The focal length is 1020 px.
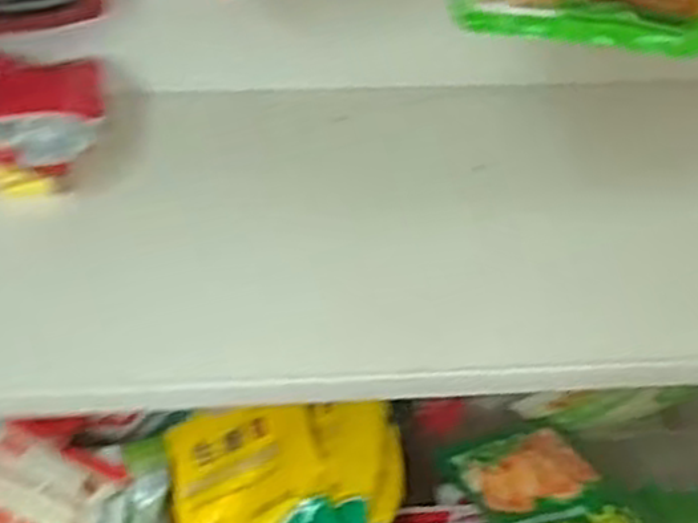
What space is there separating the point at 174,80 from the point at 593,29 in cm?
34.5

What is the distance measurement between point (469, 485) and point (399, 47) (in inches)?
13.22

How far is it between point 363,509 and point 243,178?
242mm

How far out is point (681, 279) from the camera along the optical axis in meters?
0.682

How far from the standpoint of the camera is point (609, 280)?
2.285ft

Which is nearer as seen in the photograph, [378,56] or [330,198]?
[330,198]

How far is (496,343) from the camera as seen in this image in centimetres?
70.5

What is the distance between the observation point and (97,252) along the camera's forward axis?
2.210 ft

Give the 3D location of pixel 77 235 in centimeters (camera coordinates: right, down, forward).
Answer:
(-17.6, -1.6, 67.4)

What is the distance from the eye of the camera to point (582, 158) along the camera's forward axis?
0.708 meters

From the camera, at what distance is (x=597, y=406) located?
820 mm

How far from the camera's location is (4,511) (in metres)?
0.691

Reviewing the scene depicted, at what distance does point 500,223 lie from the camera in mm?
715

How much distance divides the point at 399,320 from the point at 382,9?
9.49 inches

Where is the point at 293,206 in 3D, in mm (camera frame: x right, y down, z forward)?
(-38, -38, 714)

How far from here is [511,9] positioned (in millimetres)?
512

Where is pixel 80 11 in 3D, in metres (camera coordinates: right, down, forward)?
(-0.170, -0.158, 0.665)

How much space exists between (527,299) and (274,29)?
0.272m

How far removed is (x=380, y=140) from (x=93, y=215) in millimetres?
203
